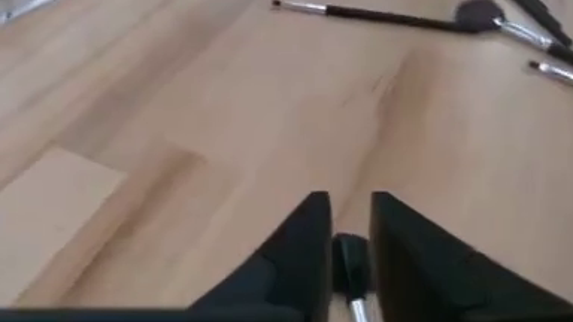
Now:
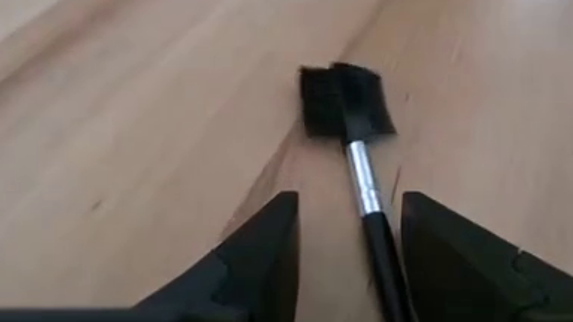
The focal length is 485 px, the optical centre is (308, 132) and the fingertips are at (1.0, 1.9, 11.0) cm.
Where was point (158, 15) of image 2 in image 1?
[198, 193]
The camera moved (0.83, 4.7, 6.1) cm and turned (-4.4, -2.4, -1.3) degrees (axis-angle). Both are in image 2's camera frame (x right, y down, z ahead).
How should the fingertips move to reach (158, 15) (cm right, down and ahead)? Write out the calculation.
In image 1: (198, 193)
Lens distortion: small
Corrected for the turn = (198, 193) rotated by (4.4, 2.4, 1.3) degrees = (219, 153)
Parallax in y = 153 - 15 = 138 px
Pixels from centre = 153 - 132 = 21 px
Depth = (focal length × move down - pixels from centre × move ahead) / parallax = (485 × 4.7 - 21 × 6.1) / 138 = (2279.5 - 128.1) / 138 = 2151.4 / 138 = 15.6 cm
Right of the camera = (x - centre x) × depth / focal length = (158 - 308) × 15.6 / 485 = -4.8 cm
Down from the camera = (y - centre y) × depth / focal length = (15 - 132) × 15.6 / 485 = -3.8 cm
From the fingertips = (right, down, depth) - fingertips = (-4.8, -3.8, 15.6) - (1.0, 1.9, 11.0) = (-5.8, -5.7, 4.6) cm
Would the fingertips close on that exact spot? no
